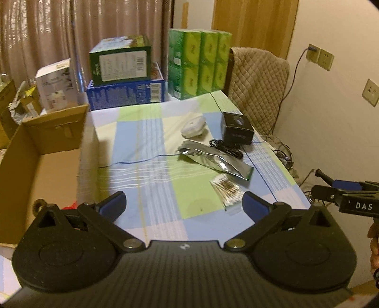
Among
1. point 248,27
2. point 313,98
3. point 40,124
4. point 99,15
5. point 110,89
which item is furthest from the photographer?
point 99,15

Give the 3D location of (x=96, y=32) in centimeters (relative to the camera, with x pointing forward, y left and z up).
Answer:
(109.5, 74.2, 97.7)

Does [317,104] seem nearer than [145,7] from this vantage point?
Yes

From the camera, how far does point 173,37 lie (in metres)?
0.52

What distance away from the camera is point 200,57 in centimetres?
57.9

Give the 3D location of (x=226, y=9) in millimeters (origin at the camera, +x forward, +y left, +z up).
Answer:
(576, -181, 617)

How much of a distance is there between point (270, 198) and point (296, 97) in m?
0.75

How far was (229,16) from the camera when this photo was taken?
1.988 ft

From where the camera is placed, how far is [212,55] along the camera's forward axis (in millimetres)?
601

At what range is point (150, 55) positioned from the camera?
49.5 cm

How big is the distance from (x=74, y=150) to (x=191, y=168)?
324 mm

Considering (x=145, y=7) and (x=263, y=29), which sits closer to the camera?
(x=263, y=29)

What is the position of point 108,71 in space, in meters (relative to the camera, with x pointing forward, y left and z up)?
(0.491, 0.248, 0.254)

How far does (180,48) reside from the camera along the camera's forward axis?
1.699 ft

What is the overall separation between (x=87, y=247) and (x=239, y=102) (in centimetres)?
89.9

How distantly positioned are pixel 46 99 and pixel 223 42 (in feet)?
2.28

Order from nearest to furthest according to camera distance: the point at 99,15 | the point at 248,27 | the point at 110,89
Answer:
the point at 110,89, the point at 248,27, the point at 99,15

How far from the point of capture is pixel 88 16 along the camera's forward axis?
97.1cm

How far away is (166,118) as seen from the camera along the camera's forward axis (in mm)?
562

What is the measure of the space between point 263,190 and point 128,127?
16.39 inches

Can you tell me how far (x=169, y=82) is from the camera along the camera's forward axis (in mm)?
651

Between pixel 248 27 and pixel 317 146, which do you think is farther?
pixel 317 146

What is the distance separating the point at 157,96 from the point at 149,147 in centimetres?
23.5
